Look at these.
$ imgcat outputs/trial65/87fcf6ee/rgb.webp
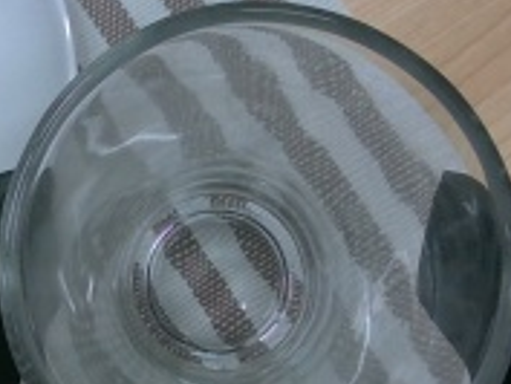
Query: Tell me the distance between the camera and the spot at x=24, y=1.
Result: Around 18.9 centimeters.
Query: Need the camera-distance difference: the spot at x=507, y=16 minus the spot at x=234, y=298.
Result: Around 3.8 centimeters.
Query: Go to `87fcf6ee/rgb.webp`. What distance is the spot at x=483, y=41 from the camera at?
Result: Around 21.2 centimeters.
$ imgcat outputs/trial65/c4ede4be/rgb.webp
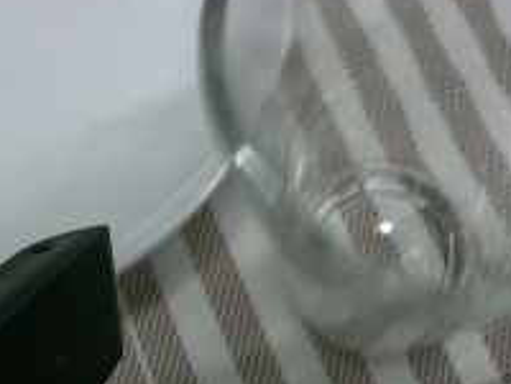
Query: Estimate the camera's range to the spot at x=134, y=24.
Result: Around 19.5 centimeters.
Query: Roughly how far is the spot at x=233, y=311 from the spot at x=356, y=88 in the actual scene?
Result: Around 8.1 centimeters.
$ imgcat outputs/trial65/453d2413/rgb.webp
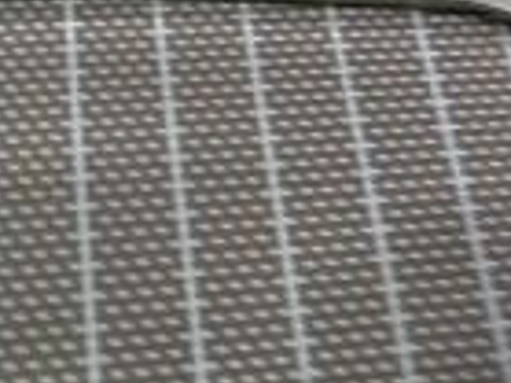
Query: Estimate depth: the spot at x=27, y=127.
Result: Around 10.4 centimeters.
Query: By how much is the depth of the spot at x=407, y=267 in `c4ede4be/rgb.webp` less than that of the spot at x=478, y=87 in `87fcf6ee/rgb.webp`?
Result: 4.8 centimeters.
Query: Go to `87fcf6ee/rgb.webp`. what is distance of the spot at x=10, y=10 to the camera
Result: Around 19.0 centimeters.
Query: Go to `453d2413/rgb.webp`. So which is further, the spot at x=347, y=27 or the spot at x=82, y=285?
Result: The spot at x=347, y=27.
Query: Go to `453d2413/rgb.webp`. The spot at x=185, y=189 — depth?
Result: Around 10.5 centimeters.
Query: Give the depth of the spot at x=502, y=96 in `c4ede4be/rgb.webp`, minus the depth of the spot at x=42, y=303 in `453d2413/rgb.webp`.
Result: 8.1 centimeters.
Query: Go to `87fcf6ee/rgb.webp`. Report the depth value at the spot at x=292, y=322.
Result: Around 17.1 centimeters.
